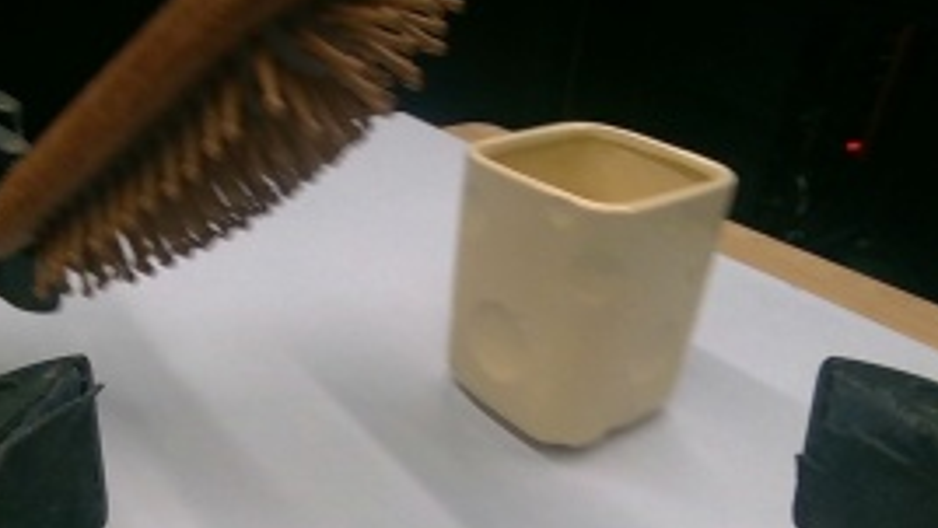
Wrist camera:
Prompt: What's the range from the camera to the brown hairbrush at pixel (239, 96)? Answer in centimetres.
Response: The camera is 16.4 centimetres from the brown hairbrush at pixel (239, 96).

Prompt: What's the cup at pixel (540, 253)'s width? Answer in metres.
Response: Close to 0.097 metres.

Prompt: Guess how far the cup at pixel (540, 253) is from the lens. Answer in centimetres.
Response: 27.2 centimetres from the camera.

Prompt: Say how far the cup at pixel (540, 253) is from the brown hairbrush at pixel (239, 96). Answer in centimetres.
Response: Around 14.0 centimetres, point to point.

